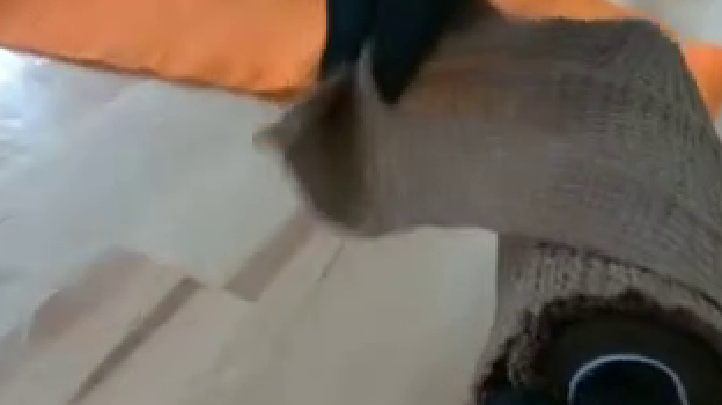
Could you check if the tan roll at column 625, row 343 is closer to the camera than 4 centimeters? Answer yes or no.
no
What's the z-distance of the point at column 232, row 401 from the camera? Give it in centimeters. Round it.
18 centimeters
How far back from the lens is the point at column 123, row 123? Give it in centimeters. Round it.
26 centimeters
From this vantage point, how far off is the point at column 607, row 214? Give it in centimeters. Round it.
11 centimeters
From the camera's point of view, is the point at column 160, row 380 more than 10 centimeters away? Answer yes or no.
yes
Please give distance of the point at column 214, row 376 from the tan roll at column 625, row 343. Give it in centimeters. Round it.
12 centimeters
